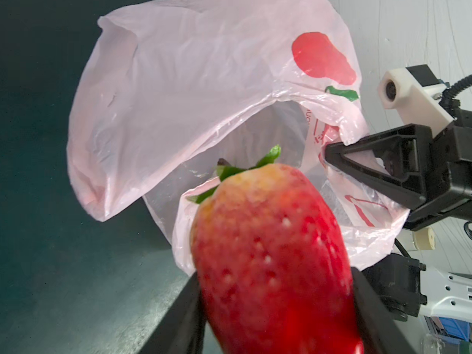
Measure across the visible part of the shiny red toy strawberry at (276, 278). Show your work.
True size ≈ 4.8 cm
Edge pixels: (202, 296), (349, 262)
Apparent size = √((349 - 202)² + (296 - 262)²) = 151 px
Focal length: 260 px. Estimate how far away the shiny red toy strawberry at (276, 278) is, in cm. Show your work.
Distance = focal length · true size / apparent size = 260 · 4.8 / 151 = 8.3 cm
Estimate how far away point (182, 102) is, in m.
0.175
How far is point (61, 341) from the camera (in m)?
0.219
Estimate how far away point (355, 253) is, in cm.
20.0
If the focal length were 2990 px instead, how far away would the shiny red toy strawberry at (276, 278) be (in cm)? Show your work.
Distance = focal length · true size / apparent size = 2990 · 4.8 / 151 = 95.0 cm
